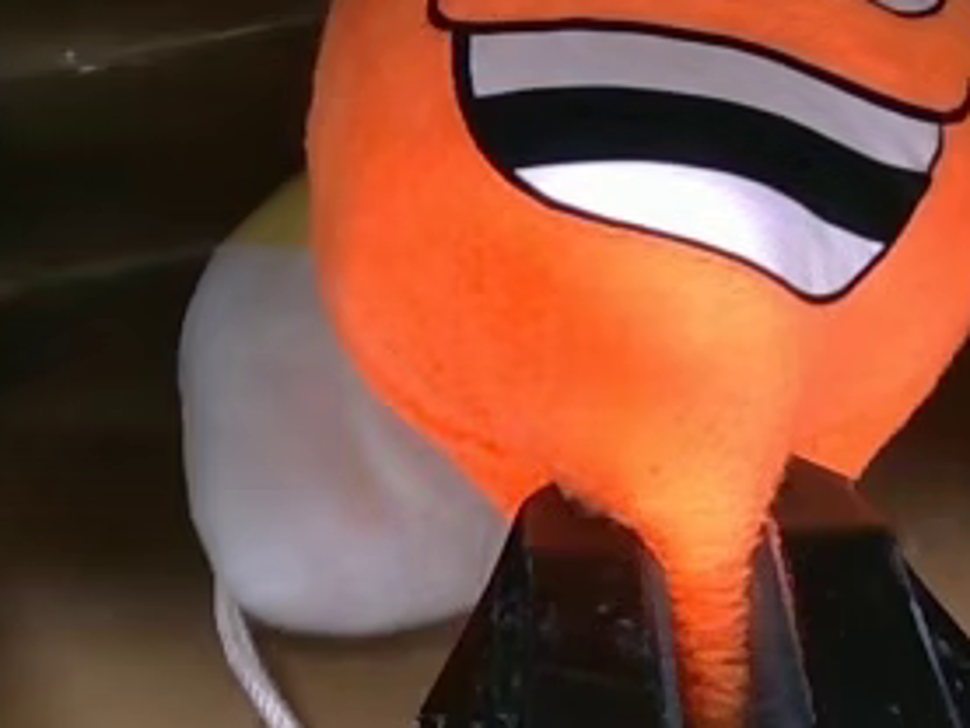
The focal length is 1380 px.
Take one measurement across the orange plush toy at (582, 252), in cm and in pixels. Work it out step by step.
True size: about 5.1 cm
Opposite edges: (314, 126), (912, 408)
Apparent size = sqrt((912 - 314)^2 + (408 - 126)^2) = 661 px
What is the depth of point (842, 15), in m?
0.103
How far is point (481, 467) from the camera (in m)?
0.098
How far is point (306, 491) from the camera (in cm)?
14.7
